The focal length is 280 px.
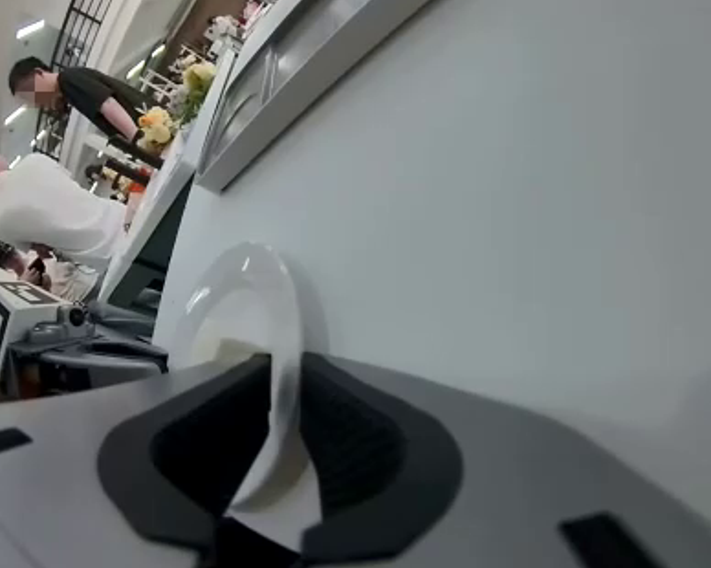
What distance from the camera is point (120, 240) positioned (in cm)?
81.5

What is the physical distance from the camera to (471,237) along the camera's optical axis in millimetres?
97

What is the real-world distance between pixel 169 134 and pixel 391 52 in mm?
982

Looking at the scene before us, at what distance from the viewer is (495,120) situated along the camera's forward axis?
0.10 m

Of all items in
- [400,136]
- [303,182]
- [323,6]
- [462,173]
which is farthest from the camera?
[323,6]

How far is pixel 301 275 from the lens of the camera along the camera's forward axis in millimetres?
149

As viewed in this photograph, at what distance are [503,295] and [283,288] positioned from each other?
100mm

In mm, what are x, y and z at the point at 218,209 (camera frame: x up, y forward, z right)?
(76, 259, -143)

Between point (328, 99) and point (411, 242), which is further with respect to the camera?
point (328, 99)

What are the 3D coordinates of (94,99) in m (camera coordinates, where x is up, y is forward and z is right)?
(0.746, 0.652, -1.086)

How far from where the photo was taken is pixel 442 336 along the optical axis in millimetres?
96

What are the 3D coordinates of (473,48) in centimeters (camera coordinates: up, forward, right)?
(11.1, 10.8, 6.8)

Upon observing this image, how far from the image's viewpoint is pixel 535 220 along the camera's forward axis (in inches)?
3.31

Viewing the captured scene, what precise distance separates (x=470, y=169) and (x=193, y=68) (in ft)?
3.34

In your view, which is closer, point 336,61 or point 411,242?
point 411,242

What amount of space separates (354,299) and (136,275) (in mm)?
859

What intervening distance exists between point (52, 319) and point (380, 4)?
0.38m

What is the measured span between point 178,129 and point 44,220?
0.60m

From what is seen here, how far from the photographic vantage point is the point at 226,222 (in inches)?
9.35

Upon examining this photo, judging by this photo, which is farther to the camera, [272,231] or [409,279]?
[272,231]

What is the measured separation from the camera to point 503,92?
0.10 m

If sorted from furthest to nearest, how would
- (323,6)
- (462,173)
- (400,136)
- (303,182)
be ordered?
(323,6), (303,182), (400,136), (462,173)

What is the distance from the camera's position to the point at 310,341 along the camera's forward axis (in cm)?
13.9
